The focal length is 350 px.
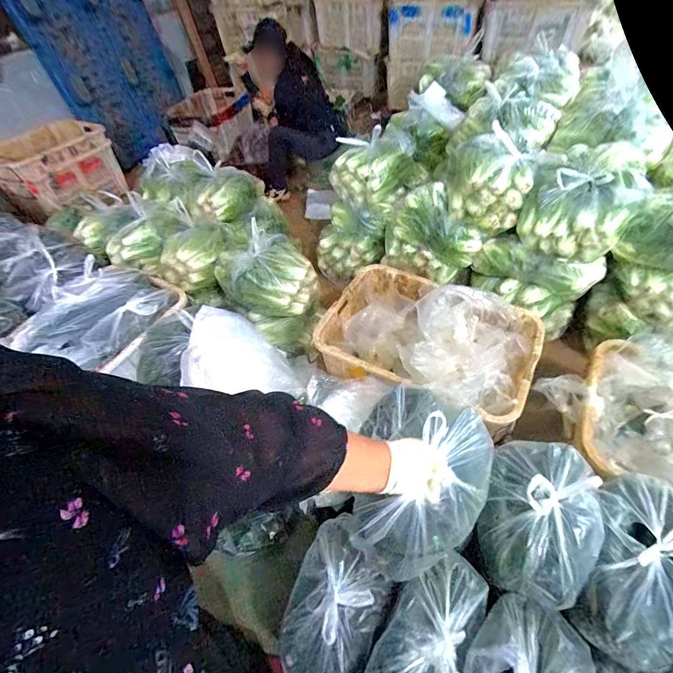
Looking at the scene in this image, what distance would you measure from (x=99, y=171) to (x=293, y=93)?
1.302 meters

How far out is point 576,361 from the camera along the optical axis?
57.73 inches

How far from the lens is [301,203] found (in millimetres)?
2527

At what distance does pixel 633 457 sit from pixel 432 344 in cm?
61.0

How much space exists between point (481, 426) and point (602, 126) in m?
1.408

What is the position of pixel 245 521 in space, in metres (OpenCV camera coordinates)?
(-0.266, 0.541, 1.037)

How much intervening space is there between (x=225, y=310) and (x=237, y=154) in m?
1.385

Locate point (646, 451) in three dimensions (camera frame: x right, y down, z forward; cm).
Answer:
(83.8, 30.7, 93.9)

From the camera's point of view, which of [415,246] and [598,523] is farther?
[415,246]

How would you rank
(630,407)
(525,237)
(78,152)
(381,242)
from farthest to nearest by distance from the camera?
(78,152), (381,242), (525,237), (630,407)

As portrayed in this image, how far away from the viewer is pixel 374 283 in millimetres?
1426

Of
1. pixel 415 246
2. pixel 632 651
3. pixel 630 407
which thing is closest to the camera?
pixel 632 651

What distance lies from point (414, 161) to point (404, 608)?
1767 mm

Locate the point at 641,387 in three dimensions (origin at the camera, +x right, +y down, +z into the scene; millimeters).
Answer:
(874, 143, 996)

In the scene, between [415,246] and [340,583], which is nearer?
[340,583]

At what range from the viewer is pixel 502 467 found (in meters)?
0.821

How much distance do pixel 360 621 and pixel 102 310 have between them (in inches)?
48.84

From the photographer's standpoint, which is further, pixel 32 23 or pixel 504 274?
pixel 32 23

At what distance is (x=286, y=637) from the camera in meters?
0.714

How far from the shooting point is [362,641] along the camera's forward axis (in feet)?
2.282

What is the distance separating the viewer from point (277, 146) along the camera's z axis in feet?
7.875

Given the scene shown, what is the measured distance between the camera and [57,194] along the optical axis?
190.3cm

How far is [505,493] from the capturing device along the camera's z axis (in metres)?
0.763
